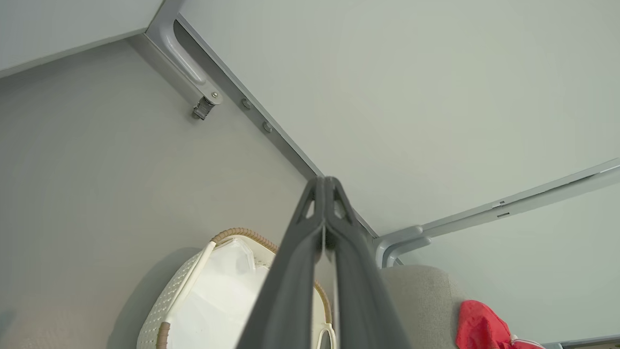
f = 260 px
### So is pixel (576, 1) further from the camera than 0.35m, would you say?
yes

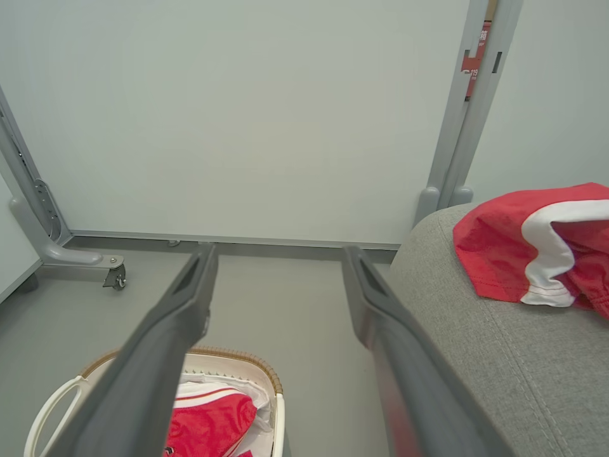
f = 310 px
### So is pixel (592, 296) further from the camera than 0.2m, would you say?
yes

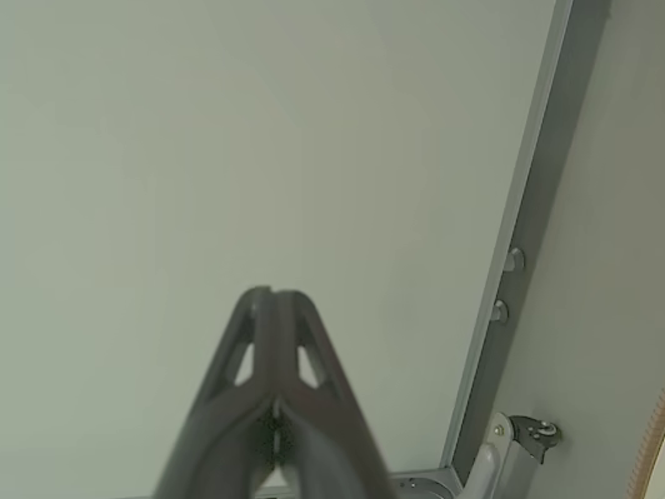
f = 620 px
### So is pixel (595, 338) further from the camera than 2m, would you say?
no

